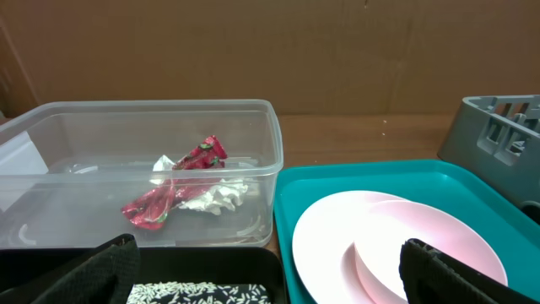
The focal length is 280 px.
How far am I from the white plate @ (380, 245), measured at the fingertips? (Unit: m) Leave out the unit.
0.23
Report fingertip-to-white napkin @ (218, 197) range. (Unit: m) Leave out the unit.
0.18
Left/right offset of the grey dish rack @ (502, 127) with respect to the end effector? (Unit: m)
0.32 right
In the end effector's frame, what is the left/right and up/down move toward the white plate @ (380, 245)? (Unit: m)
0.12 right, then 0.14 down
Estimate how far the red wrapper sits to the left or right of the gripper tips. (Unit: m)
0.08 left
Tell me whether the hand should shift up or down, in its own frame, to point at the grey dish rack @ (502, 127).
down
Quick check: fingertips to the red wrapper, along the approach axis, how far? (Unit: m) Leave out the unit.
0.14
